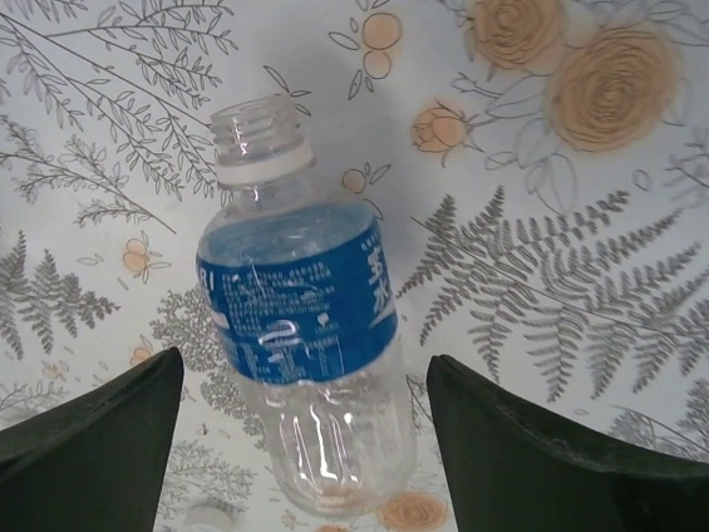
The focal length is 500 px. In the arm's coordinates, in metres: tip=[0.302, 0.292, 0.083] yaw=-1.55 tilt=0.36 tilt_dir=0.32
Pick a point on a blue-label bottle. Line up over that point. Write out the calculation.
Blue-label bottle: at (301, 314)
Where the gripper would land: (307, 347)
Error right in the image ≈ -0.002 m
Error up in the image ≈ 0.012 m
Image right, in the arm's axes = (cos(yaw), sin(yaw)) = (cos(-1.55), sin(-1.55)) = (0.021, -1.000)
Image up, in the arm's axes = (-sin(yaw), cos(yaw)) = (1.000, 0.021)
Move = error right × image right + error up × image up = -0.002 × (0.021, -1.000) + 0.012 × (1.000, 0.021) = (0.012, 0.002) m
Target = tip + move = (0.302, 0.292) + (0.012, 0.002) = (0.314, 0.294) m
Length of the move = √(0.012² + 0.002²) = 0.012 m
Lined up to begin with (within 0.02 m)? 0.012 < 0.02, so yes
